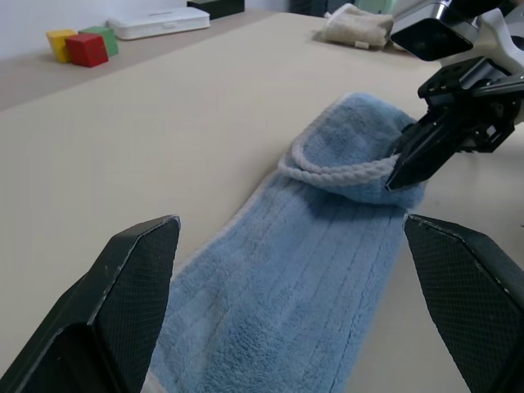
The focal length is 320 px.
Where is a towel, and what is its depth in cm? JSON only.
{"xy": [272, 306], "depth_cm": 17.2}
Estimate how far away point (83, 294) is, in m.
0.060
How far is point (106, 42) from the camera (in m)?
0.529
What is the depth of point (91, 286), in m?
0.062
